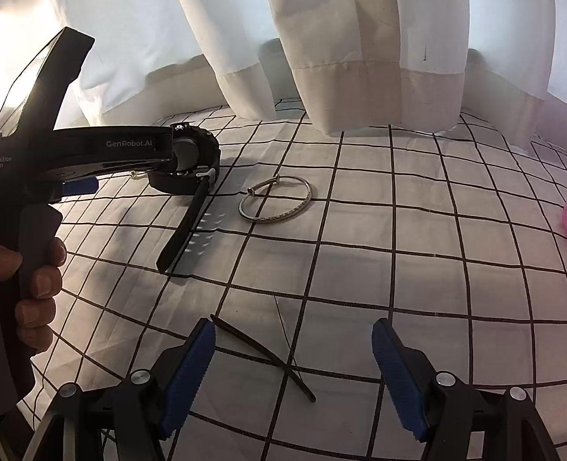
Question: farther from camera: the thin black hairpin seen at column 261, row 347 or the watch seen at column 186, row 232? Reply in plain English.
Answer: It would be the watch.

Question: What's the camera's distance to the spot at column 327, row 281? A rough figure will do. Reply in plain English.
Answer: It's about 14 centimetres away.

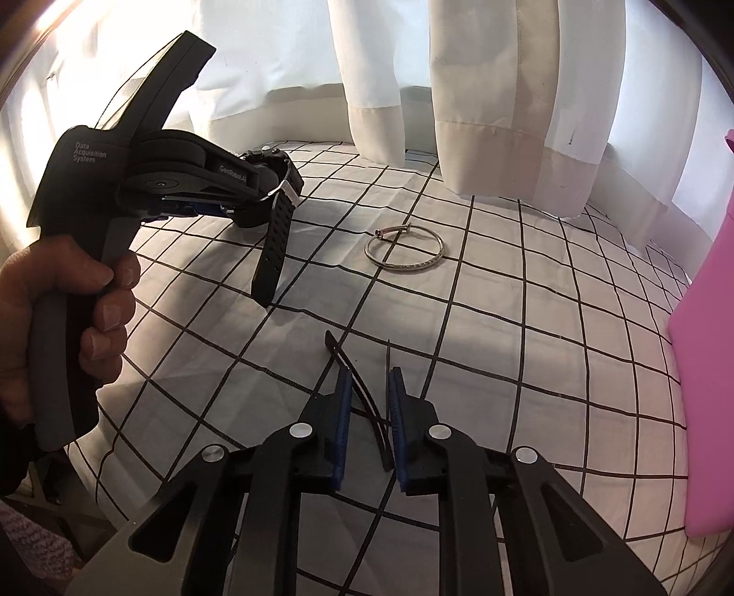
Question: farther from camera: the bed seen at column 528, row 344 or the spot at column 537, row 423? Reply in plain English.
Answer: It would be the bed seen at column 528, row 344.

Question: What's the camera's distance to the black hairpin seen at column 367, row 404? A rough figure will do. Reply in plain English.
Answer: It's about 12 centimetres away.

